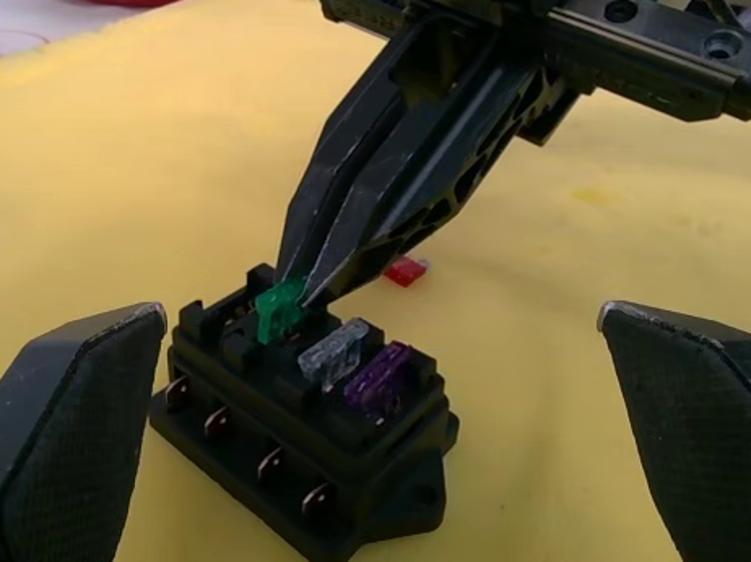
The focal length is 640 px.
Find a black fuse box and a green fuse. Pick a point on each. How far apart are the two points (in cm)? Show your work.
Black fuse box: pixel (290, 447), depth ≈ 14.5 cm
Green fuse: pixel (280, 311), depth ≈ 14.9 cm
Gap in the image plane ≈ 3.1 cm
Depth gap = 14.9 - 14.5 = 0.4 cm
Straight-line distance = sqrt(gap in the image plane^2 + depth gap^2) = sqrt(3.1^2 + 0.4^2) = 3.1 cm
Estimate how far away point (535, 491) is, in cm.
15.6
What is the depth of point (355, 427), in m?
0.135
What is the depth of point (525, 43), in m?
0.140
